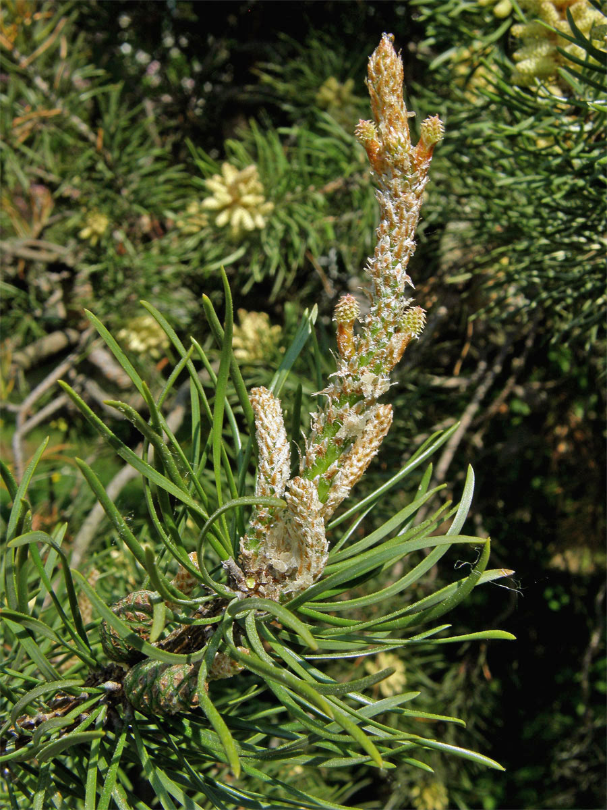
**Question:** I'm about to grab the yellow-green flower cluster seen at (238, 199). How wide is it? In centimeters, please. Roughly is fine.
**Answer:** 2

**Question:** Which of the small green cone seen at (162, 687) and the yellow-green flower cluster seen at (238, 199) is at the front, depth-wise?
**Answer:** small green cone

